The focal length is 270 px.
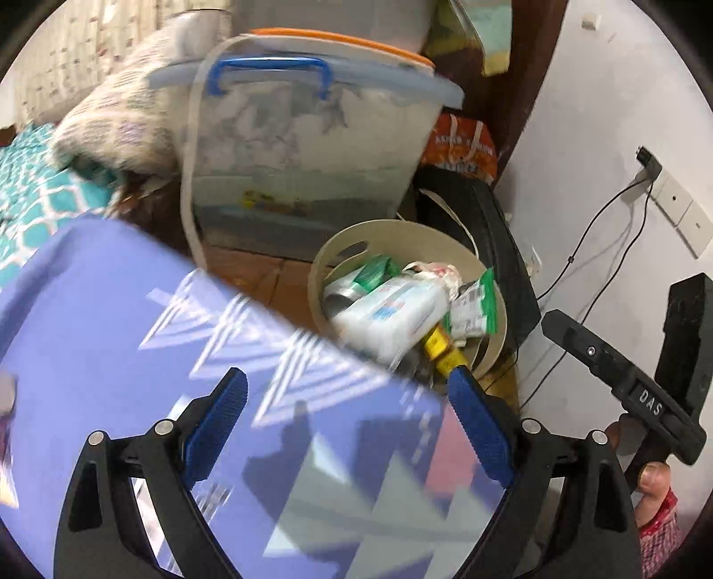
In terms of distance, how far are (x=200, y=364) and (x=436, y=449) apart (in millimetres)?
176

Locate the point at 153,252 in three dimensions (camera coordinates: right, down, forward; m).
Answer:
(-0.214, -0.051, 0.240)

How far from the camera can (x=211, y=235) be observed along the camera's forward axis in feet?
1.635

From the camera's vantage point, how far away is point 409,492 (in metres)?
0.138

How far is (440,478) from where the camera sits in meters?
0.145

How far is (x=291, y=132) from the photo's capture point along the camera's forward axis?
310 millimetres

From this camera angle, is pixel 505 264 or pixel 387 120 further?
pixel 505 264

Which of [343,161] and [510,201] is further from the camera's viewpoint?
[510,201]

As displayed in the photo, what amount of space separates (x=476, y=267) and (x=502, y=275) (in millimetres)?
373

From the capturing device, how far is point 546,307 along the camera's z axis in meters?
0.671

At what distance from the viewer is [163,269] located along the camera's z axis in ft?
0.747

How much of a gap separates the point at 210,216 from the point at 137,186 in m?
0.186

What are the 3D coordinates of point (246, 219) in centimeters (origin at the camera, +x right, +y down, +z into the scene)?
(-18.3, -14.2, 45.0)

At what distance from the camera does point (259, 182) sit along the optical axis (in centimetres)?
38.0

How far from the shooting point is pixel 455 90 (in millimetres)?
248

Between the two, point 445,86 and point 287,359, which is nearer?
point 287,359

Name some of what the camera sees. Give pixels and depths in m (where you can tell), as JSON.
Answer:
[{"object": "cable", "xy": [589, 226]}, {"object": "orange packet", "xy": [463, 147], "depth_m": 0.874}, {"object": "patterned pillow", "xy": [116, 120]}, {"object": "round beige trash bin", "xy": [329, 254], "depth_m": 0.284}, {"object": "black bag", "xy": [485, 231], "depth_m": 0.670}, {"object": "purple bedsheet", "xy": [111, 320]}]

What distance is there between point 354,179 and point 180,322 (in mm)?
301
